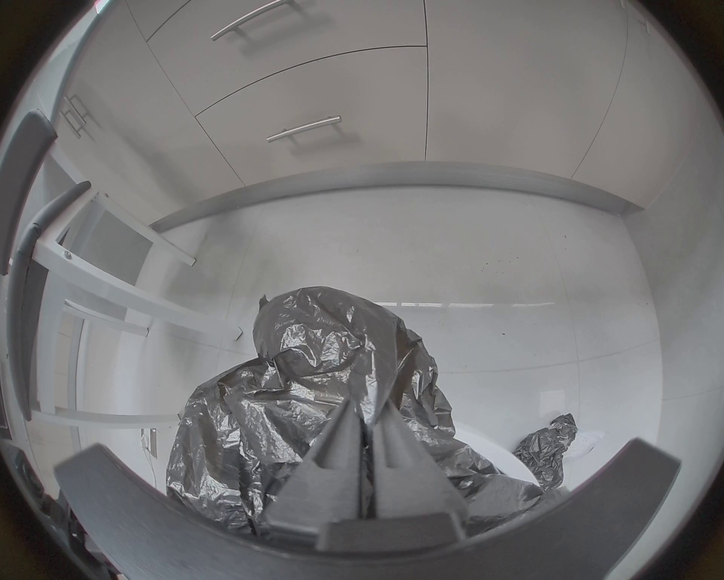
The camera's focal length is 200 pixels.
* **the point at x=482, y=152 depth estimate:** 30.8 centimeters
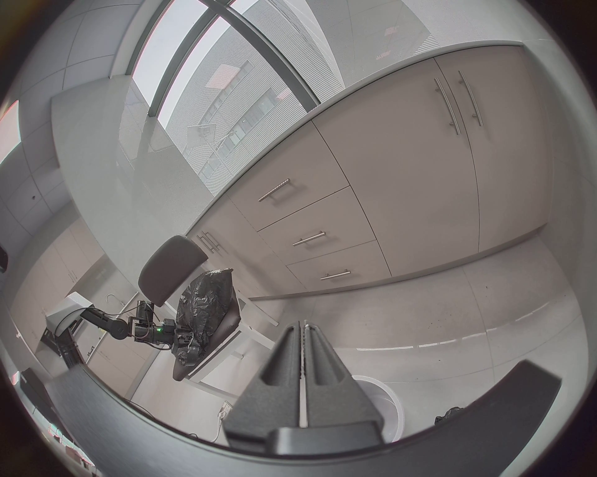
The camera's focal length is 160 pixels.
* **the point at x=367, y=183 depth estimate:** 44.0 centimeters
